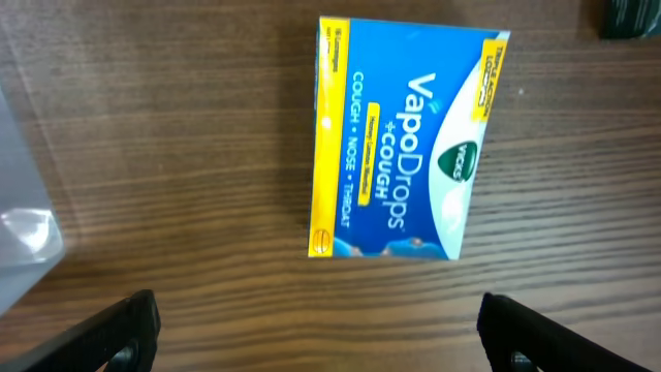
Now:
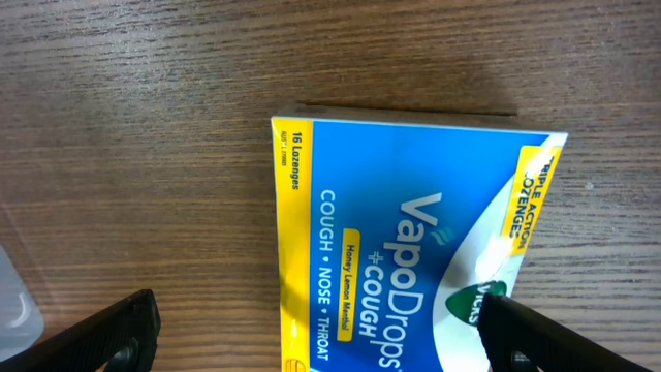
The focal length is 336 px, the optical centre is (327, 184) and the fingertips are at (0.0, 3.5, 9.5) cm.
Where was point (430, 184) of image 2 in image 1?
[427, 67]
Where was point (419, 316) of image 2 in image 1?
[419, 175]
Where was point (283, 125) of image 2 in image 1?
[328, 22]
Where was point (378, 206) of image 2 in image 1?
[393, 84]
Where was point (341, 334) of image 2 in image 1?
[361, 198]
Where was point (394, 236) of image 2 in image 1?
[403, 107]
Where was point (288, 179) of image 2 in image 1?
[330, 63]
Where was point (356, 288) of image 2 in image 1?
[375, 154]
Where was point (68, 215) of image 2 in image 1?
[107, 130]
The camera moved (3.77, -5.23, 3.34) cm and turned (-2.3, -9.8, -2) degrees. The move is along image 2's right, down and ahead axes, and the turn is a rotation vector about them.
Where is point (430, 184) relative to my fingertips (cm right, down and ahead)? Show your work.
In image 1: (427, 67)
Lens distortion: small
Without the rotation = (427, 67) rotated by (2.3, 9.8, 2) degrees = (501, 48)
Parallax in y = 48 − 184 = -136 px
Pixels from centre = 48 − 184 = -136 px
Depth = (focal length × move down − pixels from centre × move ahead) ÷ parallax = (336 × (-5.23) − (-136) × 3.34) ÷ (-136) = (-1757.28 − (-454.24)) ÷ (-136) = -1303.04 ÷ (-136) = 9.6 cm
Right of the camera = (x − centre x) × depth ÷ focal length = (430 − 327) × 9.6 ÷ 336 = 2.9 cm
Down from the camera = (y − centre y) × depth ÷ focal length = (184 − 184) × 9.6 ÷ 336 = 0.0 cm
From the fingertips = (right, down, depth) − fingertips = (2.9, 0.0, 9.6) − (0.0, 3.5, 9.5) = (2.9, -3.5, 0.1) cm
Between the fingers? no
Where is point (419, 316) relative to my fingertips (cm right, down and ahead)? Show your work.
In image 1: (419, 175)
Lens distortion: small
Without the rotation = (419, 175) rotated by (2.3, 9.8, 2) degrees = (485, 165)
Parallax in y = 165 − 316 = -151 px
Pixels from centre = 165 − 184 = -19 px
Depth = (focal length × move down − pixels from centre × move ahead) ÷ parallax = (336 × (-5.23) − (-19) × 3.34) ÷ (-151) = (-1757.28 − (-63.46)) ÷ (-151) = -1693.82 ÷ (-151) = 11.2 cm
Right of the camera = (x − centre x) × depth ÷ focal length = (419 − 327) × 11.2 ÷ 336 = 3.1 cm
Down from the camera = (y − centre y) × depth ÷ focal length = (316 − 184) × 11.2 ÷ 336 = 4.4 cm
From the fingertips = (right, down, depth) − fingertips = (3.1, 4.4, 11.2) − (0.0, 3.5, 9.5) = (3.1, 0.9, 1.7) cm
Between the fingers? maybe
